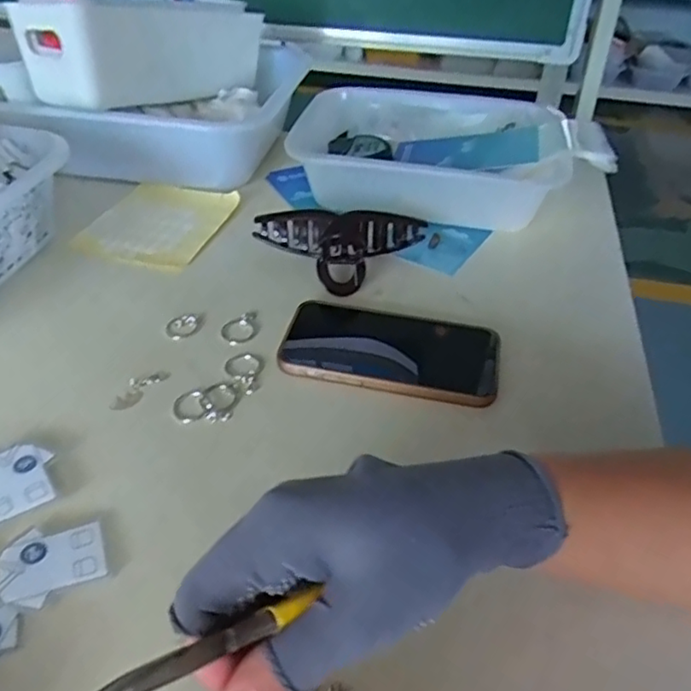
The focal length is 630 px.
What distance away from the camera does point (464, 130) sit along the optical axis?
2.258 feet

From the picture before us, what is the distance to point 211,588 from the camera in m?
0.207

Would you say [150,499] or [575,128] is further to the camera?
[575,128]

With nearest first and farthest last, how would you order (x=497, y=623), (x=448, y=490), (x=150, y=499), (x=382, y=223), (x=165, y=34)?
(x=448, y=490) < (x=497, y=623) < (x=150, y=499) < (x=382, y=223) < (x=165, y=34)

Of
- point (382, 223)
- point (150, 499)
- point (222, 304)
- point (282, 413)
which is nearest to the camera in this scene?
point (150, 499)

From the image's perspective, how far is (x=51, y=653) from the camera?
28.2cm

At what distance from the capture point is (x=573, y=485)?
0.898ft

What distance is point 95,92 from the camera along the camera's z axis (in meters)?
0.546

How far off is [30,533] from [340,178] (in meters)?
0.390

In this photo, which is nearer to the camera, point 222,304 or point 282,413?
point 282,413

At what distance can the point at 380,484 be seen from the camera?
22.9cm

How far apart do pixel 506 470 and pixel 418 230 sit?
0.336 m

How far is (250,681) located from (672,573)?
0.648 ft

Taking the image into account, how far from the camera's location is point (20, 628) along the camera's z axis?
0.288 m

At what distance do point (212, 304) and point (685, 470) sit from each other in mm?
339

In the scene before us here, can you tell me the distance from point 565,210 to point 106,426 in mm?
419

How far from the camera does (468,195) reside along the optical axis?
553 millimetres

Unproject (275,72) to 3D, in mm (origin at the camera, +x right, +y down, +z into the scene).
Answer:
(-83, -322, 738)

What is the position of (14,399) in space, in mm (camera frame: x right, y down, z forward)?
(-209, 34, 397)

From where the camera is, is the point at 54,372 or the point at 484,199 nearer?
the point at 54,372

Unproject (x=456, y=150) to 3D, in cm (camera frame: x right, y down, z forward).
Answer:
(11.1, -19.4, 62.4)

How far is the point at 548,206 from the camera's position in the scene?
545 mm

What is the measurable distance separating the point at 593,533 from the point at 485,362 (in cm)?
17.5
